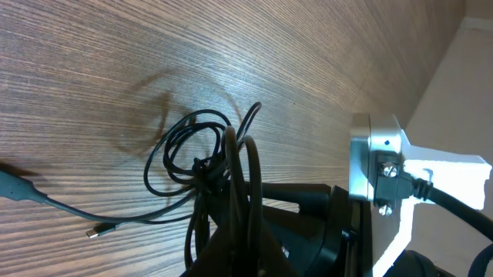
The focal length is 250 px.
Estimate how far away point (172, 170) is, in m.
0.244
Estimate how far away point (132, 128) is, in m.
0.212
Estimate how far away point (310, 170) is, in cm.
47.3
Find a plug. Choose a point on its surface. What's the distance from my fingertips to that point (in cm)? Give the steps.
Where the fingertips would meet: pixel (244, 227), depth ~ 9.5 cm
Plug: pixel (18, 189), depth ~ 17.2 cm
Forward = object depth - fingertip depth = 17.2 - 9.5 = 7.7 cm
Right of the fingertips ~ -15.8 cm
Down from the fingertips ~ 0.1 cm
Distance = sqrt(forward**2 + right**2 + down**2) = sqrt(7.7**2 + (-15.8)**2 + 0.1**2) = 17.6 cm
